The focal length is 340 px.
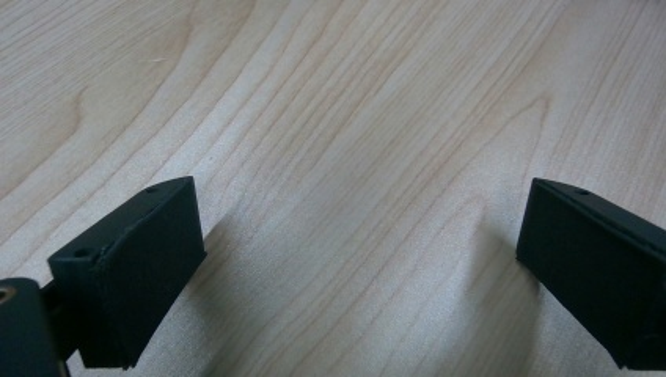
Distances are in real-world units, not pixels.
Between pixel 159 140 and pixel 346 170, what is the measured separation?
2.48 inches

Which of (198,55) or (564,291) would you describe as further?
(198,55)

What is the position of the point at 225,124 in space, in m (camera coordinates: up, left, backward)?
(0.022, 0.037, -0.116)

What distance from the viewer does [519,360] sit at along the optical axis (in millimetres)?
86

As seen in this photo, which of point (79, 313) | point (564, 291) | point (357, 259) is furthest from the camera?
point (357, 259)

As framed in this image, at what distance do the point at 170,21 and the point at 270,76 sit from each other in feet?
0.168

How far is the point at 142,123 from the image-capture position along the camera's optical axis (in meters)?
0.116

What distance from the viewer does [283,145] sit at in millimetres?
112

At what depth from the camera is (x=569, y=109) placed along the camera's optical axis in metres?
0.120

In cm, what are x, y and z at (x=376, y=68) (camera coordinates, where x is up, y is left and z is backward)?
(4.5, -1.6, -12.6)

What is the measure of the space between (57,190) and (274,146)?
0.068m

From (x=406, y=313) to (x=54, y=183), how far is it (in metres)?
0.114

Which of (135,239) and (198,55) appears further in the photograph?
(198,55)

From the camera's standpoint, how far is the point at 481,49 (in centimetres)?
13.1

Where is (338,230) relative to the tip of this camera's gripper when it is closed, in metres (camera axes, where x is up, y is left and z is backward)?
(-0.005, 0.008, 0.013)

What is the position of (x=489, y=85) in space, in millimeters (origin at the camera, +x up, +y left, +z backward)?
(38, -57, -124)

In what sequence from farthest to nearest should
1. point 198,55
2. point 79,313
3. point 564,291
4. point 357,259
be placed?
point 198,55
point 357,259
point 564,291
point 79,313

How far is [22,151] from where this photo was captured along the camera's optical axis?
11.1cm

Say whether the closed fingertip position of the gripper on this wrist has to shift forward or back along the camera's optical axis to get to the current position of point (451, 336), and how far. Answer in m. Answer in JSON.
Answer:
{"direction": "back", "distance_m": 0.025}

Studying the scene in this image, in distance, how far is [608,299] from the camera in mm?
65

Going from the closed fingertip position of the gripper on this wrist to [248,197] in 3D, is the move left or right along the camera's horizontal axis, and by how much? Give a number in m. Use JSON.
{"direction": "left", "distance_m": 0.035}

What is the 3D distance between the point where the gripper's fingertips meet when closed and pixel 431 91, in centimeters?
5.0

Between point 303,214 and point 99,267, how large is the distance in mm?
57

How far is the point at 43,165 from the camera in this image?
0.109m

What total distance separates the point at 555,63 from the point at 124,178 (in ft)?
0.519

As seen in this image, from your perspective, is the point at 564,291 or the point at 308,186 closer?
the point at 564,291

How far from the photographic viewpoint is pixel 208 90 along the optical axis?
12.2cm
